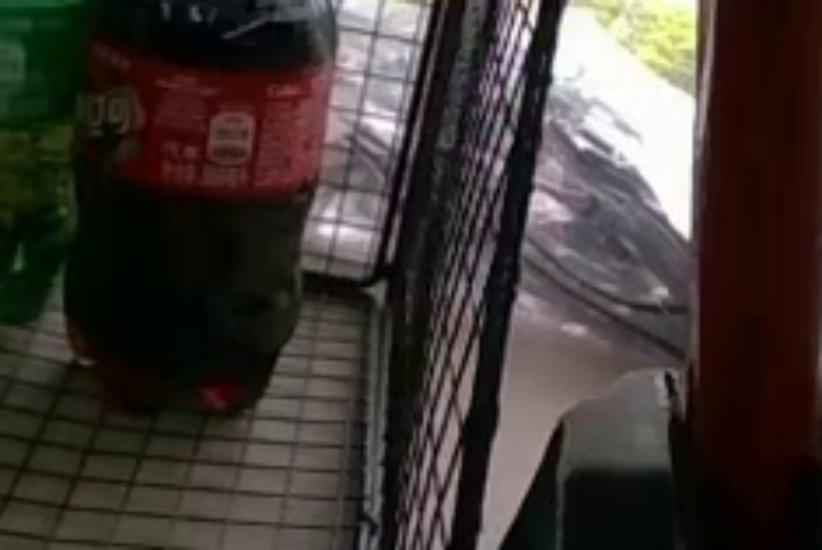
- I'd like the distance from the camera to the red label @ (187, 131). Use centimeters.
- 32.0 cm
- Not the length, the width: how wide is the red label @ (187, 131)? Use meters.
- 0.030 m
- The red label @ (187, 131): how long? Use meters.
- 0.057 m
